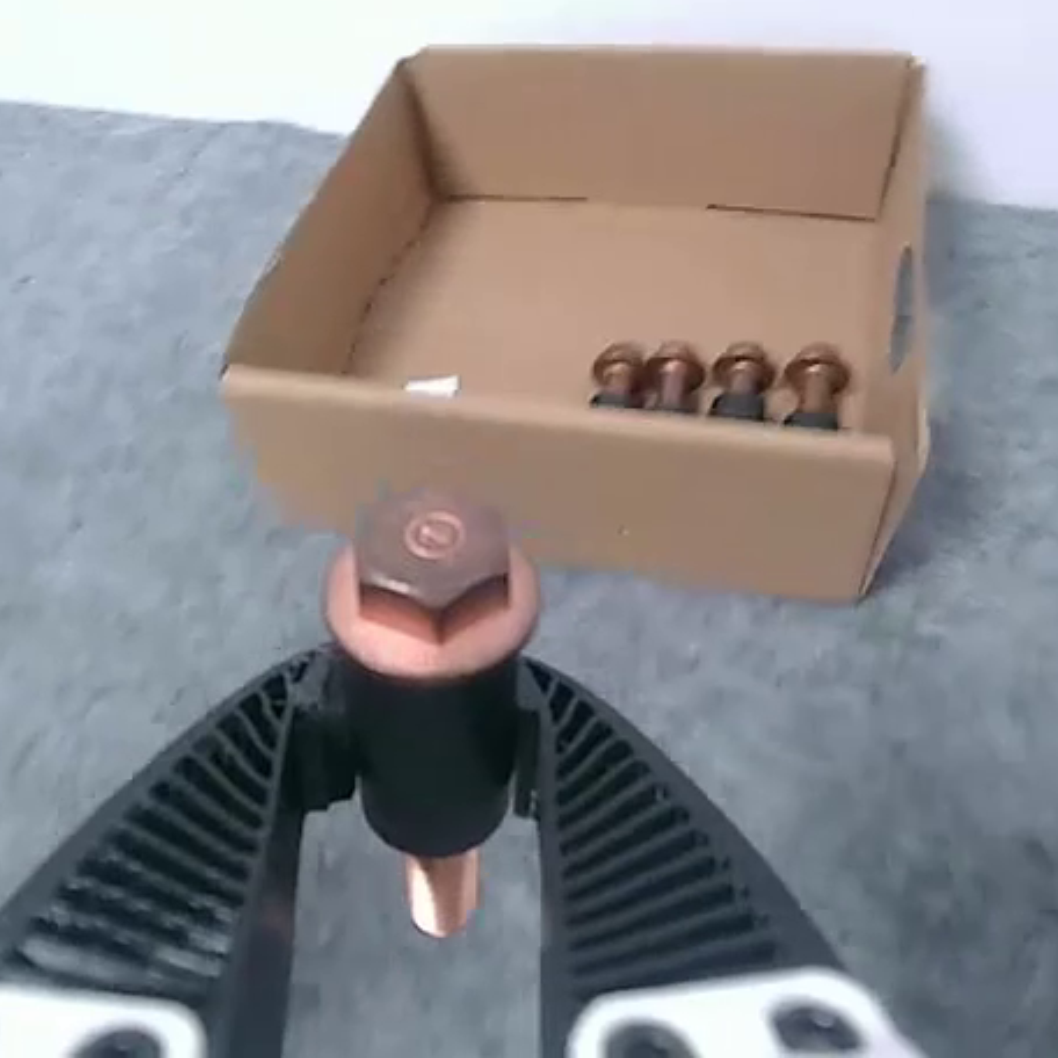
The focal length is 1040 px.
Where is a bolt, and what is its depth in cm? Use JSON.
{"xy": [820, 374], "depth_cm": 34.1}
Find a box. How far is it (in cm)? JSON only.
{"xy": [525, 209], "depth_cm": 43.7}
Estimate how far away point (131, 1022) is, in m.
0.074
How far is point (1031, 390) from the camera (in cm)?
34.9
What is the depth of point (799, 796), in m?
0.271
